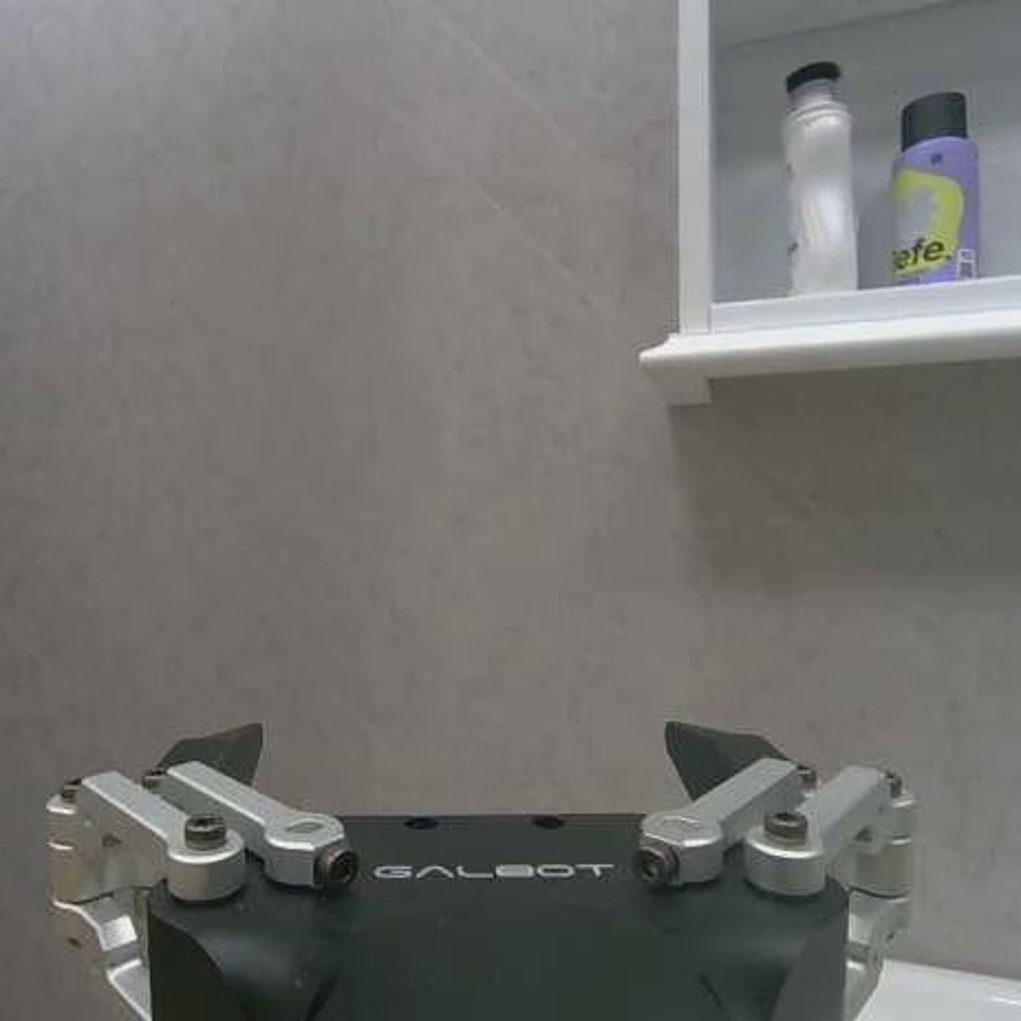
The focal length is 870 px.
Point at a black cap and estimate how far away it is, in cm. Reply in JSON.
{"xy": [938, 115], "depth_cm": 49.4}
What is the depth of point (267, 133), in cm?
73.8
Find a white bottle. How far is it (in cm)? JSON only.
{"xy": [817, 122], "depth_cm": 50.8}
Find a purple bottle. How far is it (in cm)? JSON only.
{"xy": [938, 164], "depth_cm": 49.0}
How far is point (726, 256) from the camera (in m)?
0.591
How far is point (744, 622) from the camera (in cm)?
58.8
